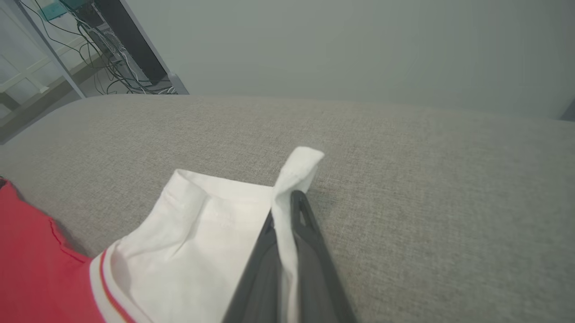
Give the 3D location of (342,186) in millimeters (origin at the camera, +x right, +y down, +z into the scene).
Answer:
(37, 18, 147)

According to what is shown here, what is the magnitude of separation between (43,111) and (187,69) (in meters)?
1.188

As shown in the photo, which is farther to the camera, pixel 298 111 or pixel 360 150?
pixel 298 111

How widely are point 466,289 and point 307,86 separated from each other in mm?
450

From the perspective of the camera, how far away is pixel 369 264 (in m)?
0.110

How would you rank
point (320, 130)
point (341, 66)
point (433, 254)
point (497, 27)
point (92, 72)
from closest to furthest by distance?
point (433, 254) → point (320, 130) → point (497, 27) → point (341, 66) → point (92, 72)

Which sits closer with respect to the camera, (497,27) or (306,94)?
(497,27)

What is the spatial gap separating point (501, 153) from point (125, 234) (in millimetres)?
264

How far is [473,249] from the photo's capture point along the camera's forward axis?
10.7 centimetres

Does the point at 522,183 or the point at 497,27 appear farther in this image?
the point at 497,27

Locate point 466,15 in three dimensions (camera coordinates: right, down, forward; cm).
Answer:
(24.3, -19.6, 28.5)

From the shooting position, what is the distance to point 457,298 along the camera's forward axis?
9.4 centimetres

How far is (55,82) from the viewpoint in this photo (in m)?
1.199

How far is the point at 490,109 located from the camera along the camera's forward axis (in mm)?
359

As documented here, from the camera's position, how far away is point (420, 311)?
93mm

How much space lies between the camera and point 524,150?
0.456ft

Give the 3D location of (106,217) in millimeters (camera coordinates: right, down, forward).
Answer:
(-144, 46, 172)

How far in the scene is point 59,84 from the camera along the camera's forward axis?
118.3cm

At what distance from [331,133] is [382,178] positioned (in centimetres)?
6.3

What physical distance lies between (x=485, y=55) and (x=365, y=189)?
33.7cm

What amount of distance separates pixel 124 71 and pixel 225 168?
3.812 feet

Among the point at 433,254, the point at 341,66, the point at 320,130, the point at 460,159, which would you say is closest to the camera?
the point at 433,254

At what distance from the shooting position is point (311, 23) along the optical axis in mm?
387
